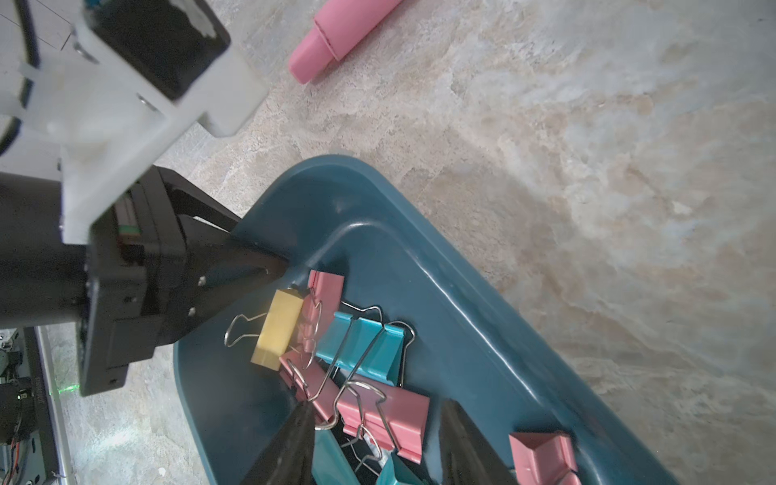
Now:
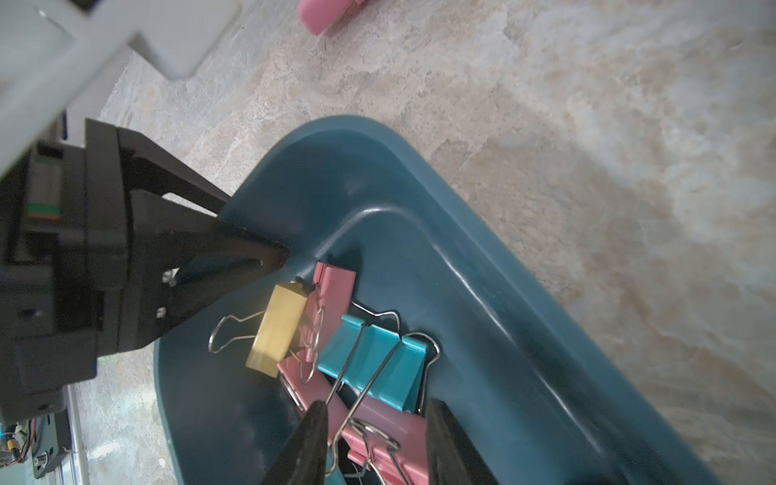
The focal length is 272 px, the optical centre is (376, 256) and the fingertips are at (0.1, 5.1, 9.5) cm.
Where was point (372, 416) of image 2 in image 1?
[361, 388]
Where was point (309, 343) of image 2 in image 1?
[307, 336]
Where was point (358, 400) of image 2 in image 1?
[349, 378]
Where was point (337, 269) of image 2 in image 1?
[328, 274]
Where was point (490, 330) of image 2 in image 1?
[453, 314]
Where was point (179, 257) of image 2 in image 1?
[211, 266]
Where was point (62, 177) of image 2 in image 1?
[133, 206]
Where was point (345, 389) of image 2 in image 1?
[338, 371]
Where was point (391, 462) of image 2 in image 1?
[381, 424]
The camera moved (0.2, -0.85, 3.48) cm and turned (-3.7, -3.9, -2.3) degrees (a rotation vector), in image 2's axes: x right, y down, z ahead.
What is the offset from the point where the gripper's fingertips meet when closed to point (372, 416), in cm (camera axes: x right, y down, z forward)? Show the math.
Same point in image 1: (361, 388)
Lens distortion: small
Without the rotation = (361, 388) rotated by (3.7, 3.9, 2.3) degrees = (375, 366)
Parallax in y = 366 - 416 = -50 px
Pixels from centre = 366 - 256 = 110 px
Depth = (focal length · move down - pixels from centre · move ahead) / parallax = (272 · (-0.85) - 110 · 3.48) / (-50) = (-231.2 - 382.8) / (-50) = -614 / (-50) = 12.3 cm
Right of the camera ≈ -0.2 cm
Down from the camera ≈ 6.7 cm
Offset = (right, down, depth) - fingertips = (-0.2, 6.7, 12.3) - (0.1, 5.1, 9.5) = (-0.3, 1.6, 2.8) cm
Would closing now pinch that exact spot? no
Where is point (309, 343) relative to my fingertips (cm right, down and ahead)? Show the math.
Same point in image 1: (307, 336)
Lens distortion: small
Without the rotation = (307, 336) rotated by (3.7, 3.9, 2.3) degrees = (325, 314)
Parallax in y = 314 - 343 = -29 px
Pixels from centre = 314 - 256 = 58 px
Depth = (focal length · move down - pixels from centre · move ahead) / parallax = (272 · (-0.85) - 58 · 3.48) / (-29) = (-231.2 - 201.84) / (-29) = -433.04 / (-29) = 14.9 cm
Right of the camera ≈ -3.6 cm
Down from the camera ≈ 4.4 cm
Offset = (right, down, depth) - fingertips = (-3.6, 4.4, 14.9) - (0.1, 5.1, 9.5) = (-3.7, -0.7, 5.4) cm
Would closing now pinch that exact spot? no
